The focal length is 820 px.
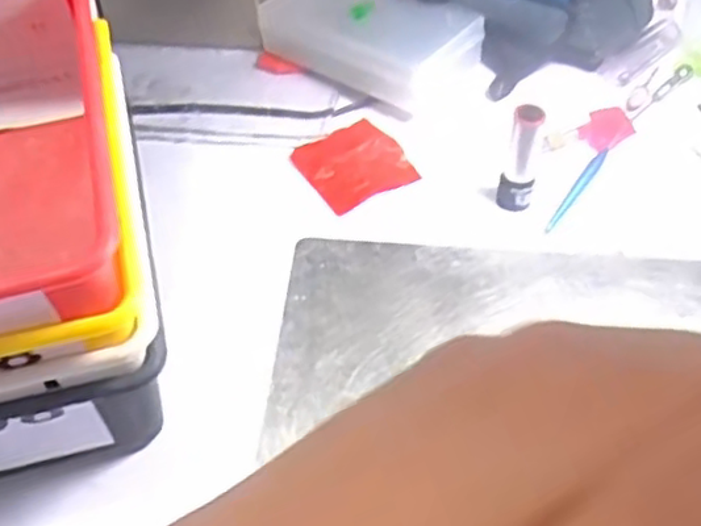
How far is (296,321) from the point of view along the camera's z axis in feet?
1.26

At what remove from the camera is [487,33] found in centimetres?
48.8

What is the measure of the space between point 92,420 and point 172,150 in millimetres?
192

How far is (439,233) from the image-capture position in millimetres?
420

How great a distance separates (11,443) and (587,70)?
1.271 ft

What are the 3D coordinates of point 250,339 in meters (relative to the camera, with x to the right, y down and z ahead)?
(-0.046, 0.036, 0.379)

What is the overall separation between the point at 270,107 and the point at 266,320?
15.3 centimetres

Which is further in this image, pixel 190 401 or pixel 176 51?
pixel 176 51

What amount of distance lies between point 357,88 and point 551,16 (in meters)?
0.12

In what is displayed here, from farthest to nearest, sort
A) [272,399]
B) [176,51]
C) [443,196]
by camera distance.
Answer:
[176,51] → [443,196] → [272,399]

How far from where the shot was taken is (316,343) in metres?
0.38

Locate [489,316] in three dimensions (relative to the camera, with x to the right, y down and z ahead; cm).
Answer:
(6.5, 2.5, 38.2)

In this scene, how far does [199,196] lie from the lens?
0.44 metres

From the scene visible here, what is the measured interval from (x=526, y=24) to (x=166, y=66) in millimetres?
220

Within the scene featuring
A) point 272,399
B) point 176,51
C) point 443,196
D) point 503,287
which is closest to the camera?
point 272,399

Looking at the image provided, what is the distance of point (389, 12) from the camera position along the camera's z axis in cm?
47.4

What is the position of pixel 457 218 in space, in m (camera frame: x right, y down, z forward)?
(0.055, -0.023, 0.426)

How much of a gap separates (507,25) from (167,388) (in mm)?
280

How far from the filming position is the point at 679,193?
439 mm

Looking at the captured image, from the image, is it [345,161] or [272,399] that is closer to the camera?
[272,399]

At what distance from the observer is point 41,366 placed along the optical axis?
0.28m

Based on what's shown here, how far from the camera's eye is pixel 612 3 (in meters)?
0.49

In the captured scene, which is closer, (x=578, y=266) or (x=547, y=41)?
(x=578, y=266)
